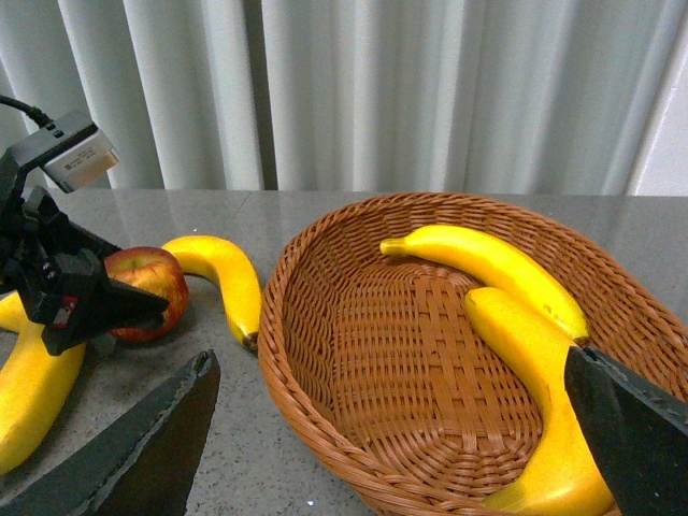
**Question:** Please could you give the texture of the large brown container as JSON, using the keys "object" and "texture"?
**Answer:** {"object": "large brown container", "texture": "woven"}

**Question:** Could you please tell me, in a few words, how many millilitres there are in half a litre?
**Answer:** 500 millilitres

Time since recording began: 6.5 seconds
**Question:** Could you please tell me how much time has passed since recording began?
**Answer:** It has been 6.5 seconds since recording began.

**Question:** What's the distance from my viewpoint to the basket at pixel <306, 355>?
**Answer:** 11.3 in.

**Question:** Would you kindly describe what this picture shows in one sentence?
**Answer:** A brown wicker basket holding two bananas sits on a grey surface, with more bananas and a red apple to its left, a black robotic device reaching in from the left, and pale curtains behind.

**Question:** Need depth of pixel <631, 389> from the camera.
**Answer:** 3.1 in.

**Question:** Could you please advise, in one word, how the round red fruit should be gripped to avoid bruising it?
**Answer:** Gently

